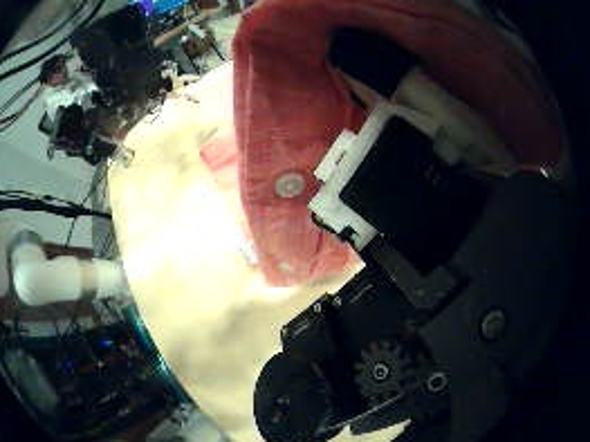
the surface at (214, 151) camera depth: 0.29 m
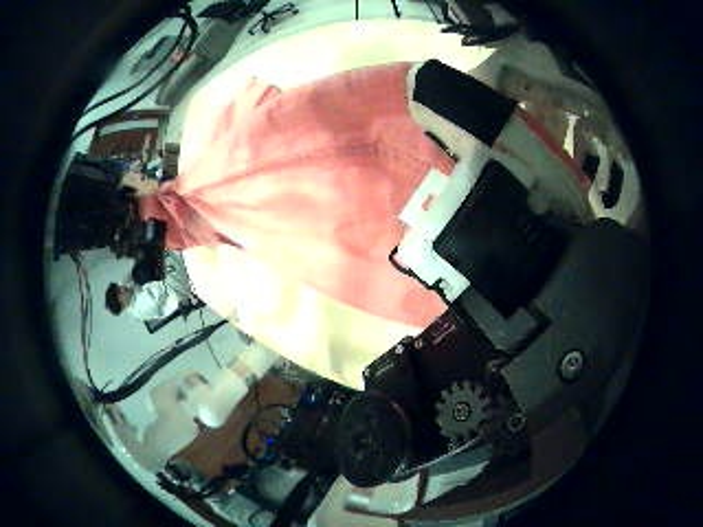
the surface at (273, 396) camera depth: 1.14 m
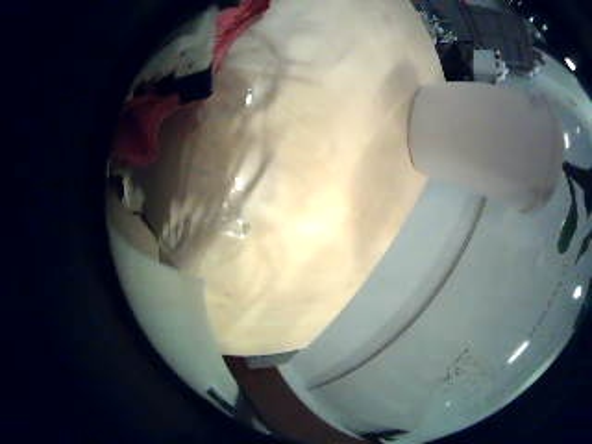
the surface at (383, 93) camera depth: 0.13 m
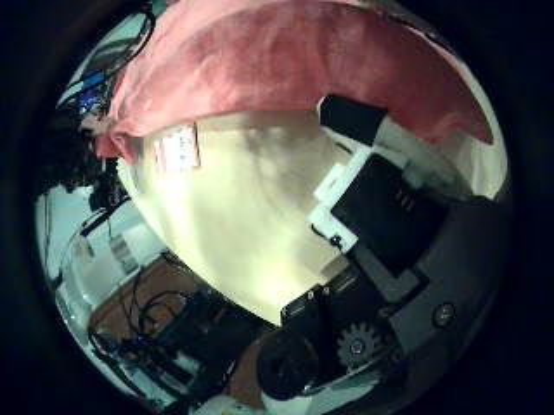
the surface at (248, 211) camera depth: 0.10 m
